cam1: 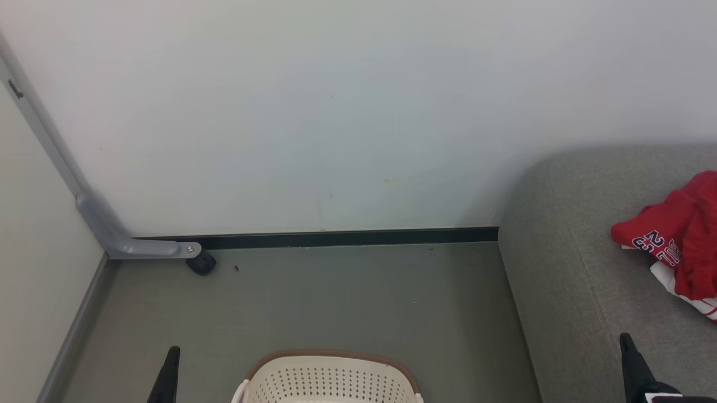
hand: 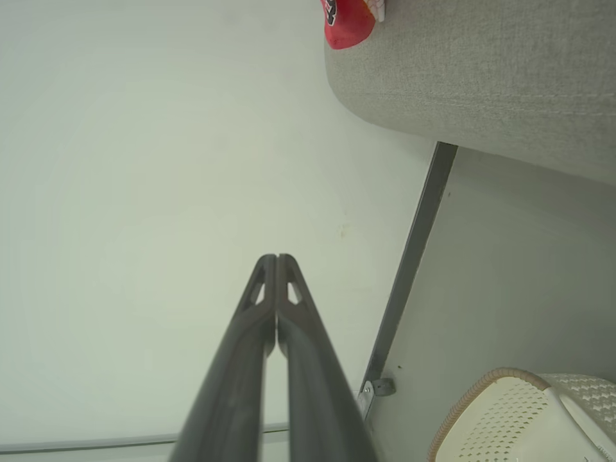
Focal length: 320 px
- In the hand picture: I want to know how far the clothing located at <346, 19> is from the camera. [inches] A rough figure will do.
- Close to 9 inches.
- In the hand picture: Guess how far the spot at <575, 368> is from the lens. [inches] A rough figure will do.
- It's about 17 inches away.
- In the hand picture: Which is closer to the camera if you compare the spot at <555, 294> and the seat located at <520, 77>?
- The seat located at <520, 77>, I think.
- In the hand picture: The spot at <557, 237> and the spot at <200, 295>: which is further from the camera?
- The more distant is the spot at <200, 295>.
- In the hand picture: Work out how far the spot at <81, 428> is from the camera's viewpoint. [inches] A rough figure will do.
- Close to 29 inches.
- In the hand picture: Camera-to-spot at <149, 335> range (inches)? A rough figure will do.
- Its depth is about 26 inches.
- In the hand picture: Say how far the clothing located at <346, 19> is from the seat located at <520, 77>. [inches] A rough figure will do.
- They're about 5 inches apart.
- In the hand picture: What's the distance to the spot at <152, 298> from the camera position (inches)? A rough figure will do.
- It's about 25 inches away.
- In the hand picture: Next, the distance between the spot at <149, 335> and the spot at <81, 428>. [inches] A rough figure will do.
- About 15 inches apart.
